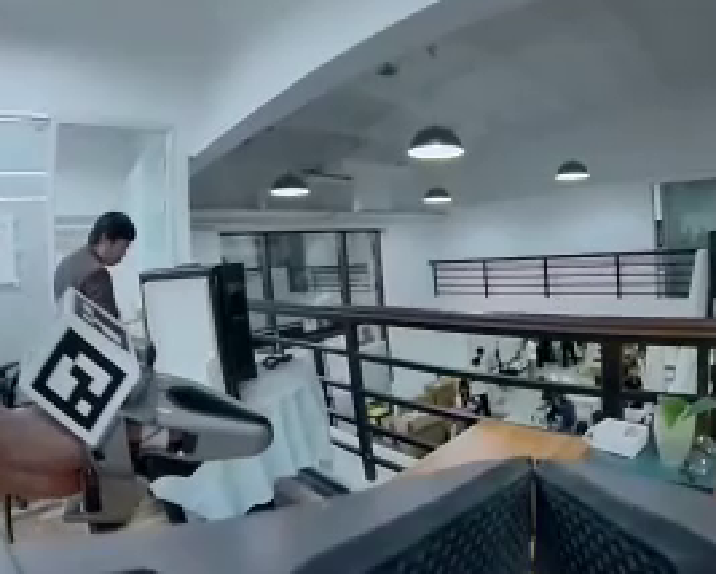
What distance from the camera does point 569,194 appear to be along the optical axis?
608.2cm

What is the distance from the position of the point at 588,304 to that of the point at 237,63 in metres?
6.002

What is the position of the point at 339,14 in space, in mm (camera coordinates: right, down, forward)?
(-180, -1280, 1820)

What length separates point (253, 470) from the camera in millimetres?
1432

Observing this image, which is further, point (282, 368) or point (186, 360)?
point (282, 368)

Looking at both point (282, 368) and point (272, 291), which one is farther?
point (272, 291)

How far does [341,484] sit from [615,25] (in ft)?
15.231

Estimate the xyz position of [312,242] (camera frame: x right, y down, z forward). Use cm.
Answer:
(-83.7, -79.4, 781.1)

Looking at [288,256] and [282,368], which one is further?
[288,256]

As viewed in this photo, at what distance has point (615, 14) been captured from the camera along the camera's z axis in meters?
2.911

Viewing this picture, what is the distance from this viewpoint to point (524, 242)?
6865 mm

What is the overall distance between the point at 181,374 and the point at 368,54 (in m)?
1.493

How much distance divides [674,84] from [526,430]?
18.751 feet

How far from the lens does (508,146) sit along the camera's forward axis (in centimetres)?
666.2

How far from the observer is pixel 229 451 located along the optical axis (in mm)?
346

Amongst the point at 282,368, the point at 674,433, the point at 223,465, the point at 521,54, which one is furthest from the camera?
the point at 521,54

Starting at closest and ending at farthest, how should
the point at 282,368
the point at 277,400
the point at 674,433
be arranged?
the point at 674,433 → the point at 277,400 → the point at 282,368

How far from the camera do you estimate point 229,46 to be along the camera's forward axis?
3.020 m

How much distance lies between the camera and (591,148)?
5518 millimetres

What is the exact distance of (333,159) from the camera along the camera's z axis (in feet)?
22.825

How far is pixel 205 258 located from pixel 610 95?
674.7 centimetres

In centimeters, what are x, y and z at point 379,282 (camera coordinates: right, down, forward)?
(39.2, -7.4, 792.0)

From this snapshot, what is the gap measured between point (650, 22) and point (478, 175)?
4378 mm
